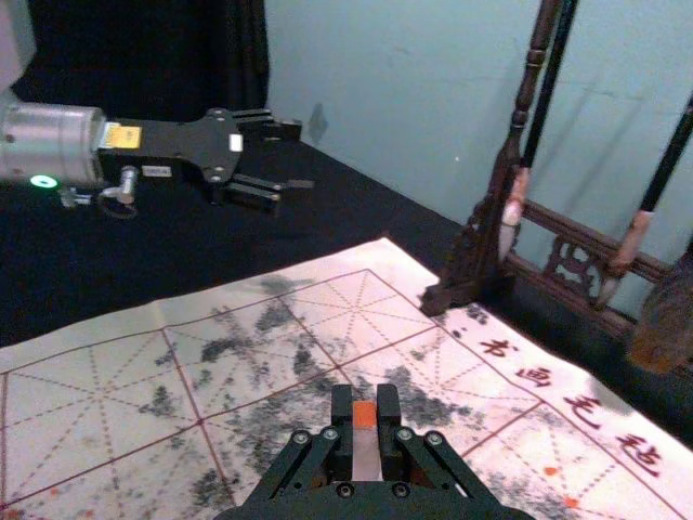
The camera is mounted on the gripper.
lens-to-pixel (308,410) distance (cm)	27.2
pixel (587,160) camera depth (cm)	38.3
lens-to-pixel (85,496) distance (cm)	21.6
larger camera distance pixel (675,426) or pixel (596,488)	pixel (675,426)
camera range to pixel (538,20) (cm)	27.2
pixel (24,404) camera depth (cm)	26.0
